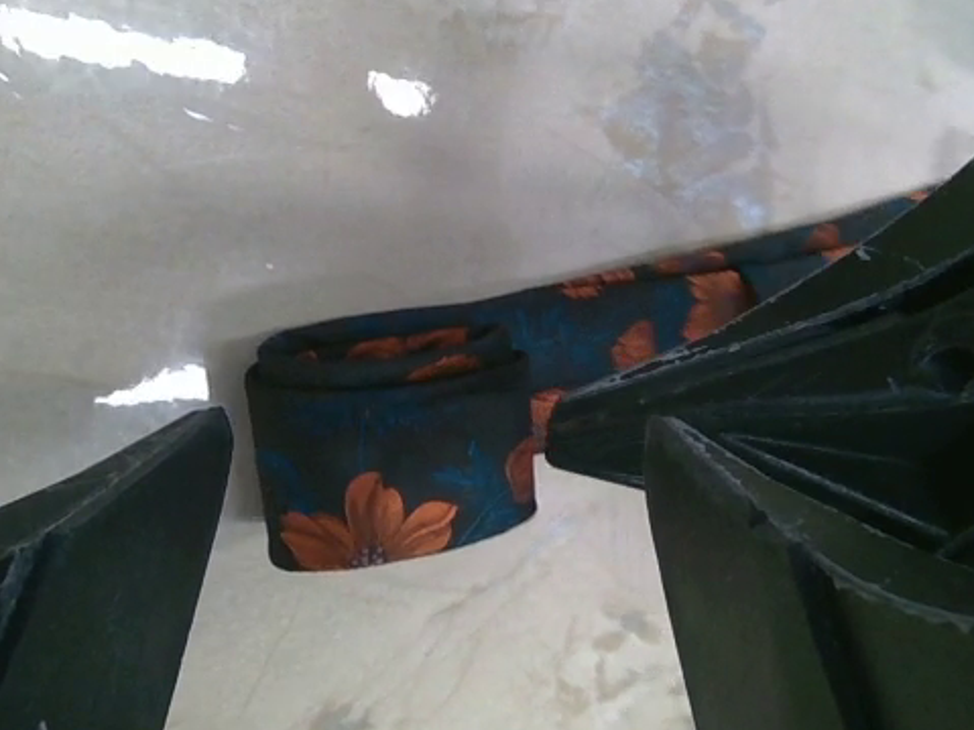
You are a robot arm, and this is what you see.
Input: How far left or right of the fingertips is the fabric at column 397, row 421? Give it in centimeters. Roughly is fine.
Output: left: 1
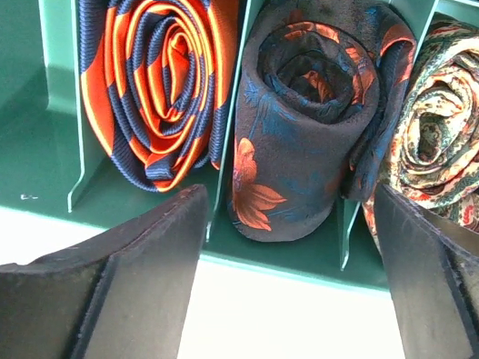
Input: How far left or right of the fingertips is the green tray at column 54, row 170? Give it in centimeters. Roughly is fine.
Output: left: 11
